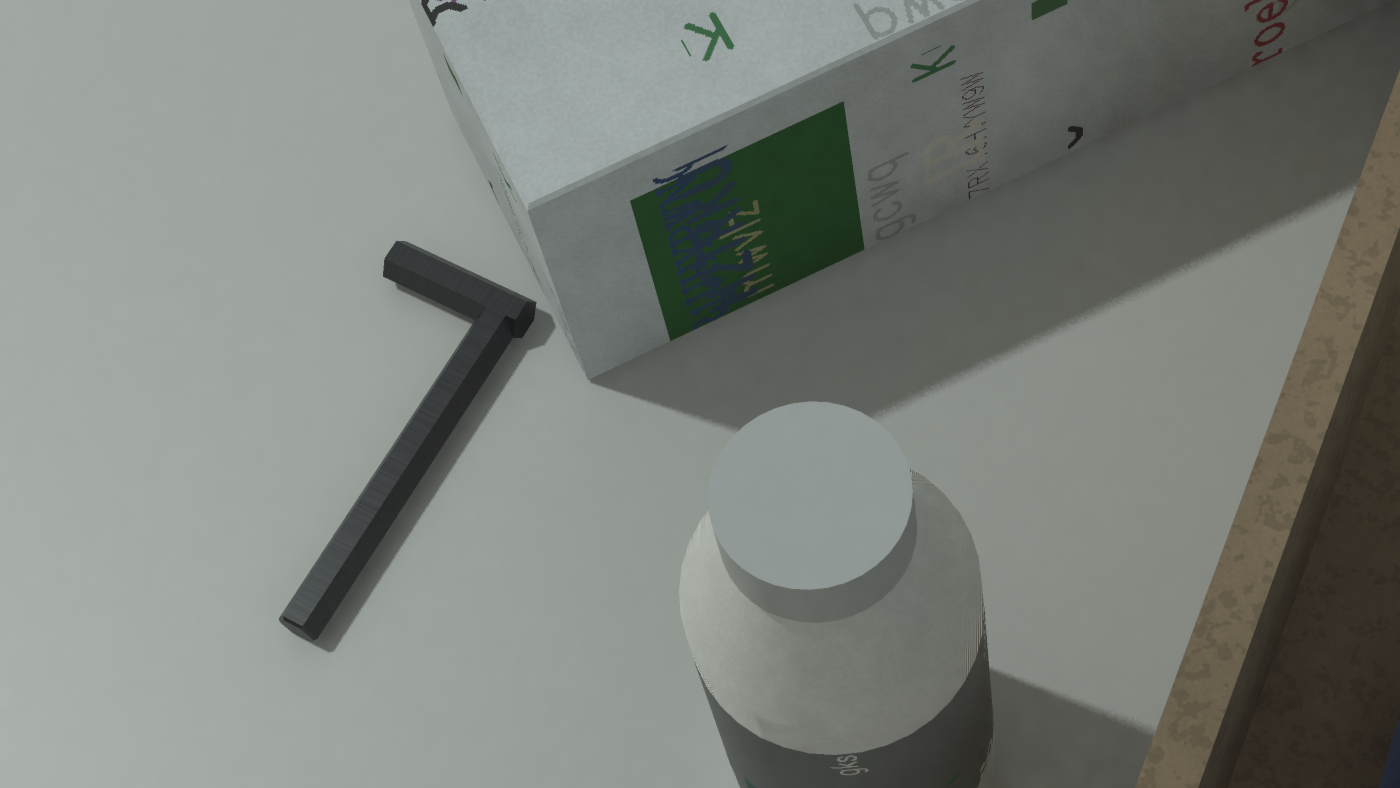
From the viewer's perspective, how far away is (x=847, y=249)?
21.62 inches

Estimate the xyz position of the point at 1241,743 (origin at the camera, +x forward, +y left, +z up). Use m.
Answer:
(0.490, -0.096, -0.062)

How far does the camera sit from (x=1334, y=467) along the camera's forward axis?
1.626ft

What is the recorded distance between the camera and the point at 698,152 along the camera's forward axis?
496 mm

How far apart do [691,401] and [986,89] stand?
8.4 centimetres

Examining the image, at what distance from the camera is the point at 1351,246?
45.7cm

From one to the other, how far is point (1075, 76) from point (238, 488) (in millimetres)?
182

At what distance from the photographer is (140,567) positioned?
1.777ft

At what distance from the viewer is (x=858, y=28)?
0.49 m

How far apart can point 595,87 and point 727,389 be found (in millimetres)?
76

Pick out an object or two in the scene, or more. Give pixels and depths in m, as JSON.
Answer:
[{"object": "hex key", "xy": [422, 429], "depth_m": 0.539}]

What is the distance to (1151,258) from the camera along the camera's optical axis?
0.54m

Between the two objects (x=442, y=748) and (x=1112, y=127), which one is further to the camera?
(x=1112, y=127)

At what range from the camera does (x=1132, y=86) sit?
1.788ft

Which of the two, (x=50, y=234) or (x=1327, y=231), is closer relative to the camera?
(x=1327, y=231)

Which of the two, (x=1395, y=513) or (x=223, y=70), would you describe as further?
(x=223, y=70)

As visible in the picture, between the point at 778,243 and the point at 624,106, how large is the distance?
56mm

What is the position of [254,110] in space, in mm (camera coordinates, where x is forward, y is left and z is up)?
(586, 94, 60)
